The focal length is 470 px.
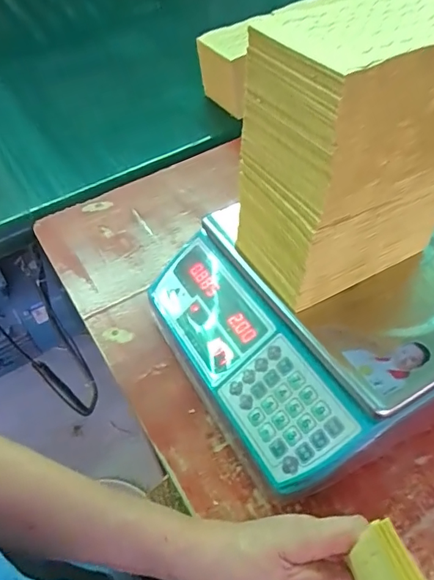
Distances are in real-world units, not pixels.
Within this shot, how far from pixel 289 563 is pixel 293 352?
7.28 inches

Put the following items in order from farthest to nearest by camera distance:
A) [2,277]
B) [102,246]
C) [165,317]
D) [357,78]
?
[2,277] > [102,246] > [165,317] > [357,78]

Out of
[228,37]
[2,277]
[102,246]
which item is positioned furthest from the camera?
[2,277]

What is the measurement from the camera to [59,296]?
1.269 m

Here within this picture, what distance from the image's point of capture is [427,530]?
396mm

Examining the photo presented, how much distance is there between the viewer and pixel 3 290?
1.180 m

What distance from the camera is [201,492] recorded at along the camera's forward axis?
1.428ft

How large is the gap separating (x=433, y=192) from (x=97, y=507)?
377mm

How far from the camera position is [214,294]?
20.21 inches

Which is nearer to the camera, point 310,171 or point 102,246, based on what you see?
point 310,171

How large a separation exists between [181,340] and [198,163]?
0.383 metres

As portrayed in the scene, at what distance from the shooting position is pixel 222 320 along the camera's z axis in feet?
1.609

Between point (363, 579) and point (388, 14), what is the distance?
1.382 ft

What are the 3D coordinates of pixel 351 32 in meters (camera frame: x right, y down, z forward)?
(0.107, -0.204, 0.377)

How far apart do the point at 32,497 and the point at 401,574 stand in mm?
241

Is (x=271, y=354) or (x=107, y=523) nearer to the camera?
(x=107, y=523)

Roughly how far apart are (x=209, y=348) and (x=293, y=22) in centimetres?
30.1

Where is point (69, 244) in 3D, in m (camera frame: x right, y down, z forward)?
(-0.212, -0.065, 0.683)

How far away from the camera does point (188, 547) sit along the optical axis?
0.310 meters

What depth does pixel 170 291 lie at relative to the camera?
0.537 metres

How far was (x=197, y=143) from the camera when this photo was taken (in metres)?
0.838

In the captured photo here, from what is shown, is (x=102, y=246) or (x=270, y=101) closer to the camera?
(x=270, y=101)

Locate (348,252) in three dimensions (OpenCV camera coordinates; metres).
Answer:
(0.118, -0.033, 0.417)
